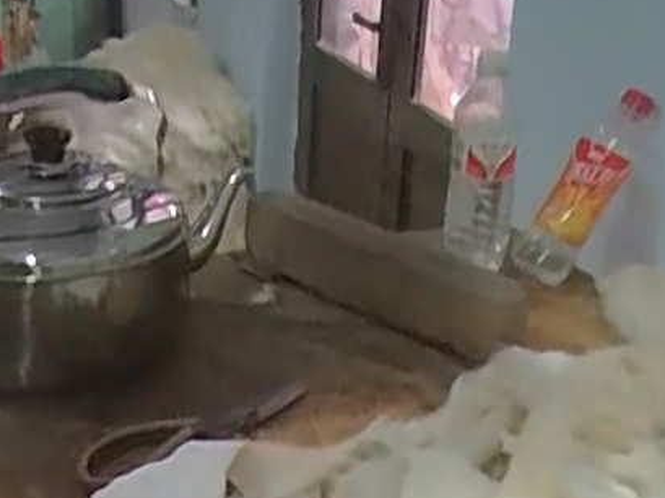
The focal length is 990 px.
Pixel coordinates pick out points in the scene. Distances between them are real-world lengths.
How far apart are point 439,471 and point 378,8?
6.683ft

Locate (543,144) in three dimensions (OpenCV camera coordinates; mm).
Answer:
(222, -110, 1034)

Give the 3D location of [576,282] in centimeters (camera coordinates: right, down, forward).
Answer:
(25.2, 3.4, 101.9)

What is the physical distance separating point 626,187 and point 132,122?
5.516 feet

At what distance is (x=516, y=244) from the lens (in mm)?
1036

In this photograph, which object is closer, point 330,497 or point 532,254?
point 330,497

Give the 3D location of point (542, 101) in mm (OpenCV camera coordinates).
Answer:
(218, -153, 1025)

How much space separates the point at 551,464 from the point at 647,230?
1.632ft

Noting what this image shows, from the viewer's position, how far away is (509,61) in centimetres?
100.8

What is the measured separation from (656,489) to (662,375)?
131mm

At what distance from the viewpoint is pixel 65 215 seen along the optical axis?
2.614 ft

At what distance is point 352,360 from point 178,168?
1.810 m

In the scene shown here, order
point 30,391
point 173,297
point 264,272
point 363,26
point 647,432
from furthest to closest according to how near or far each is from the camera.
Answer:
point 363,26, point 264,272, point 173,297, point 30,391, point 647,432

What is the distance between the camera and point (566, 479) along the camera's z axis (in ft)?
2.079

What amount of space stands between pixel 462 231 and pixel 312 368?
0.923 ft

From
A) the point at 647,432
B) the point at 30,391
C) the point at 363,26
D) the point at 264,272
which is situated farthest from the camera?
the point at 363,26

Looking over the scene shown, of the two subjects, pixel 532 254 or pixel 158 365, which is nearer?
pixel 158 365

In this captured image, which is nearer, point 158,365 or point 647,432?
point 647,432

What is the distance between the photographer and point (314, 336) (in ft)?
2.852

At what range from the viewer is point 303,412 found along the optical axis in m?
0.771

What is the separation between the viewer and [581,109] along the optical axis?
3.360 feet

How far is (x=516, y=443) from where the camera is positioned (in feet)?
2.234

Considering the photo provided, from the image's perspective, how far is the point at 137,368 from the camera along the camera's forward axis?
79.0 centimetres
